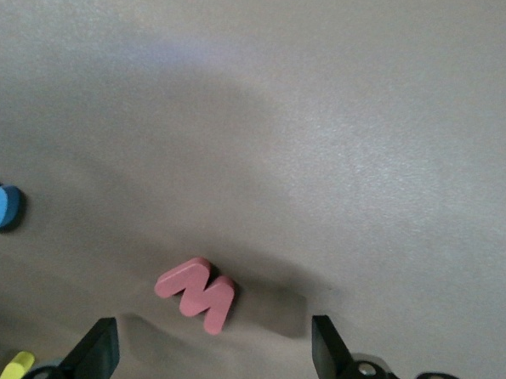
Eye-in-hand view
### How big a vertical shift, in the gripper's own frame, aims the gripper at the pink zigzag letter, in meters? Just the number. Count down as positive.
-0.029

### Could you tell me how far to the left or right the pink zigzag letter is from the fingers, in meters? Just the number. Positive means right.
-0.010

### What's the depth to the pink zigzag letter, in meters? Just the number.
0.140

